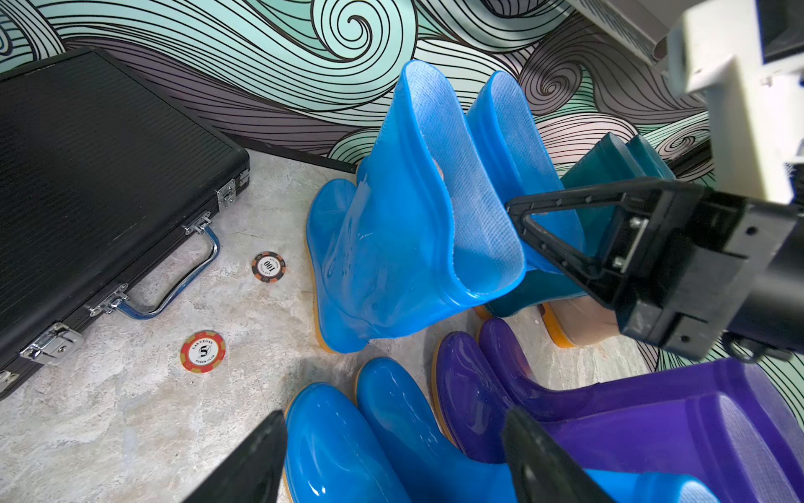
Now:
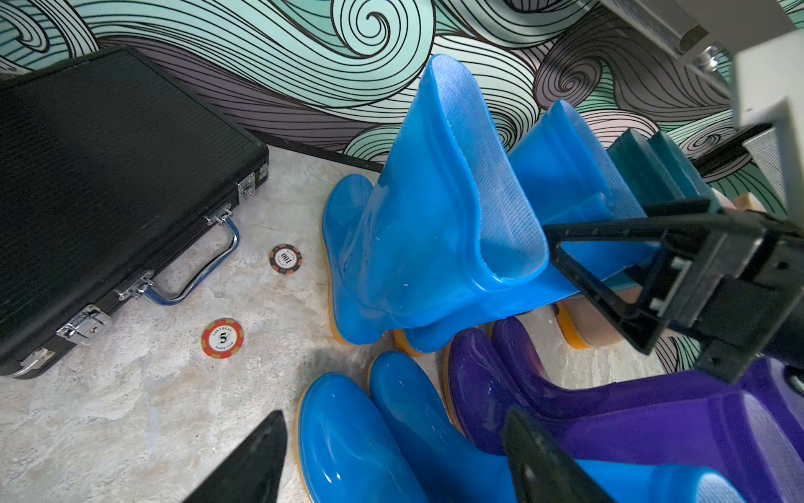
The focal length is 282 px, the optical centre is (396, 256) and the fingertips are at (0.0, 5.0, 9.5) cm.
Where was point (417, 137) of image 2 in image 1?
[392, 145]
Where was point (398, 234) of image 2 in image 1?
[378, 244]
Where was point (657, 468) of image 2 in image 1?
[641, 476]
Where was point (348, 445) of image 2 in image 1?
[334, 457]
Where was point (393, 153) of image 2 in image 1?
[374, 161]
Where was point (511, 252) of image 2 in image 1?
[490, 262]
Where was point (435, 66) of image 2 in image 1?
[410, 72]
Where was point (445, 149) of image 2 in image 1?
[418, 158]
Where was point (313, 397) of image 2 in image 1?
[298, 409]
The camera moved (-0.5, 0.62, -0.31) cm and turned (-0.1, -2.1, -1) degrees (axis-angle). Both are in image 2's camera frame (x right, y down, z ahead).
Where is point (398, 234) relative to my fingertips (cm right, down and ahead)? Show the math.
Match in image 1: (378, 244)
Lens distortion: small
With the camera's turn undone = (378, 244) rotated by (0.1, 2.1, 1) degrees = (389, 243)
Parallax in x = 389 - 398 = -9 px, too small to triangulate
Estimated depth: about 21.5 cm
Right of the camera = (x - centre x) * depth / focal length = (398 - 396) * 21.5 / 282 = 0.2 cm
Down from the camera = (y - centre y) * depth / focal length = (234 - 256) * 21.5 / 282 = -1.7 cm
Offset = (right, down, depth) - fingertips = (0.2, -1.7, 21.5) - (0.0, 5.0, 9.5) = (0.2, -6.7, 12.0) cm
Is that point where the fingertips would close? no
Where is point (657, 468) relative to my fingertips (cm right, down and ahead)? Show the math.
Match in image 1: (641, 476)
Lens distortion: small
With the camera's turn undone = (641, 476) rotated by (0.1, 2.1, 1) degrees = (655, 487)
Parallax in y = 487 - 468 = 19 px
Pixels from centre = 487 - 256 = 231 px
Depth = (focal length * move down - pixels from centre * move ahead) / parallax = (282 * 0.62 - 231 * (-0.31)) / 19 = (174.84 - (-71.61)) / 19 = 246.45 / 19 = 13.0 cm
Right of the camera: about 12.1 cm
Down from the camera: about 9.2 cm
Offset = (right, down, depth) - fingertips = (12.1, 9.2, 13.0) - (0.0, 5.0, 9.5) = (12.1, 4.2, 3.5) cm
Is that point where the fingertips would close? no
